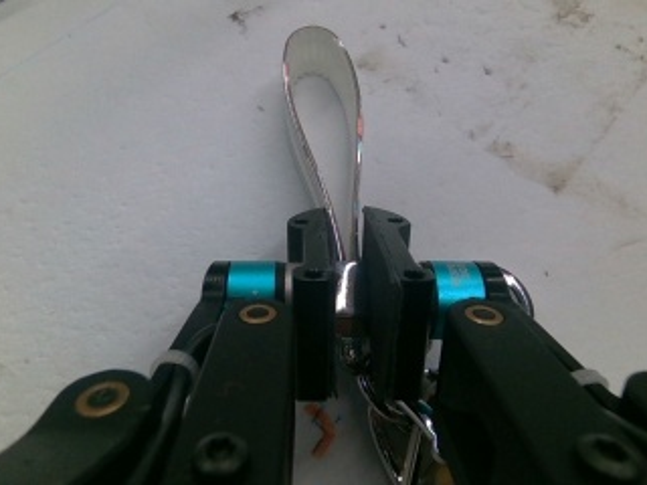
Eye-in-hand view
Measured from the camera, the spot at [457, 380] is 2.7 inches away.
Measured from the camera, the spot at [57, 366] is 4.1 inches away.
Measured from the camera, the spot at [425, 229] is 4.7 inches away.
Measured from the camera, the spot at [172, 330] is 4.2 inches away.
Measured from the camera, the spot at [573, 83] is 5.7 inches away.
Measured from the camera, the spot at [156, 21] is 6.1 inches away.
